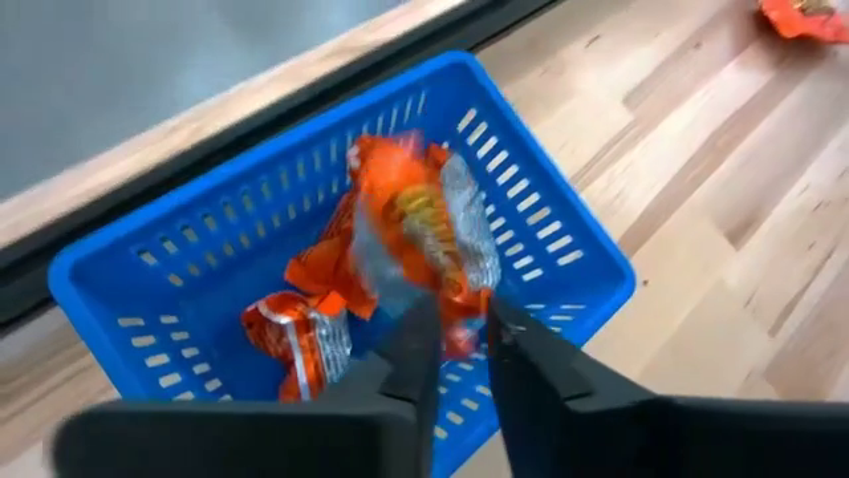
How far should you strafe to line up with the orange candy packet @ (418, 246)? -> 1.3 cm to the left
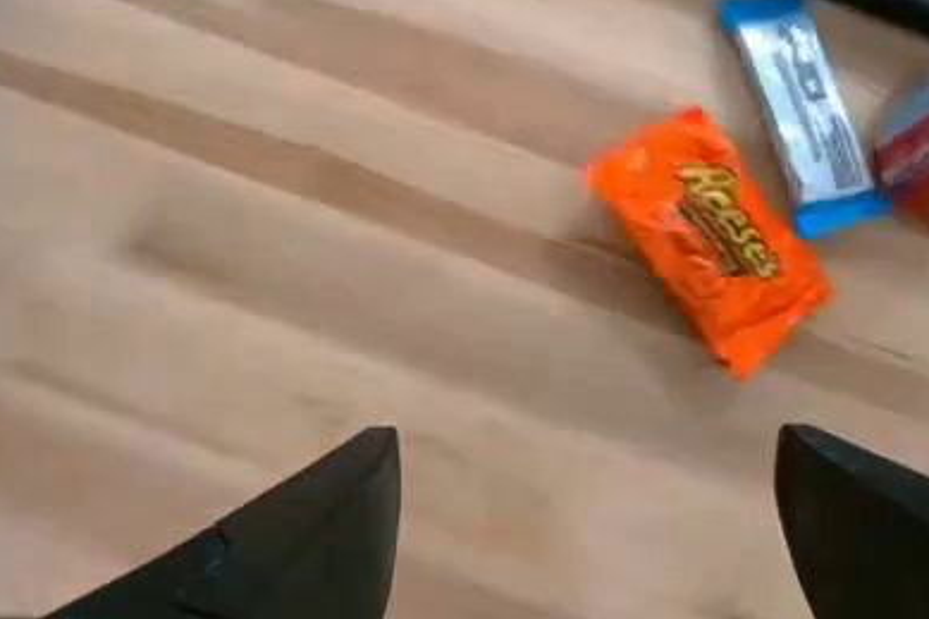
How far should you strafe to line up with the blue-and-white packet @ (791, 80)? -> 8.4 cm to the right
